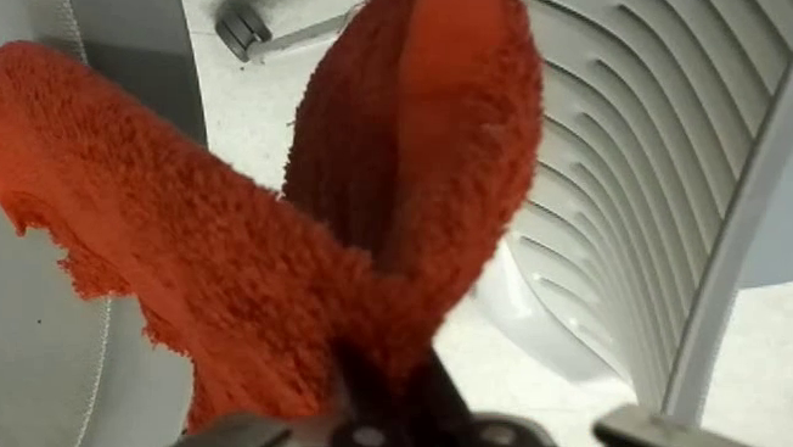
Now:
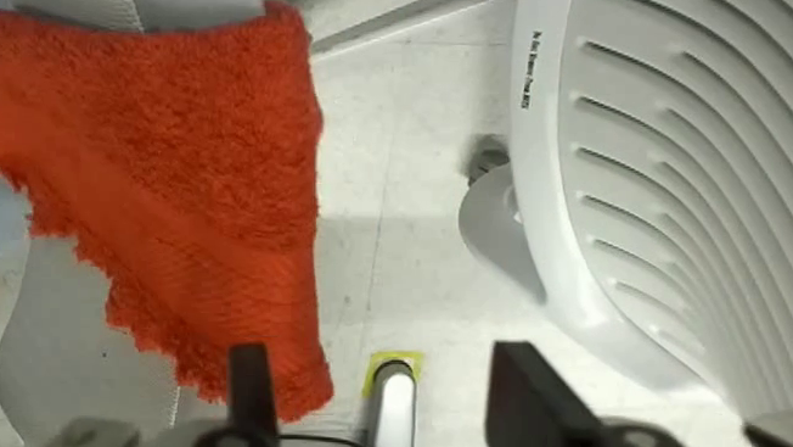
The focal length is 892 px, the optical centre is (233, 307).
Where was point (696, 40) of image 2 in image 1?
[607, 48]
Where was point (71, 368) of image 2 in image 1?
[9, 333]
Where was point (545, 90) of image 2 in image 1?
hidden
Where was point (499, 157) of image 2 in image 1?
hidden
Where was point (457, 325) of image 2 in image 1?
hidden
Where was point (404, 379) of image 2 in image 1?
hidden
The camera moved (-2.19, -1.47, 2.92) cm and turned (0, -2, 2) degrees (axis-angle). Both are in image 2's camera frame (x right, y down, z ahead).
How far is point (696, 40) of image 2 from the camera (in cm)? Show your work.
Match in image 1: (607, 48)
Lens distortion: small
Corrected for the turn = (607, 48) rotated by (0, 2, -2) degrees = (635, 30)
Parallax in x = 635 - 696 = -61 px
Pixels from centre = 635 - 233 = 402 px
Depth = (focal length · move right - pixels from centre · move ahead) / parallax = (892 · (-2.19) - 402 · 2.92) / (-61) = (-1953.48 - 1173.84) / (-61) = -3127.32 / (-61) = 51.3 cm
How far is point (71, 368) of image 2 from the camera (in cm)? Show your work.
Match in image 1: (9, 333)
Lens distortion: small
Corrected for the turn = (9, 333) rotated by (0, 2, -2) degrees = (43, 340)
Parallax in x = 43 - 71 = -28 px
Pixels from centre = 43 - 233 = -190 px
Depth = (focal length · move right - pixels from centre · move ahead) / parallax = (892 · (-2.19) - (-190) · 2.92) / (-28) = (-1953.48 - (-554.8)) / (-28) = -1398.68 / (-28) = 50.0 cm
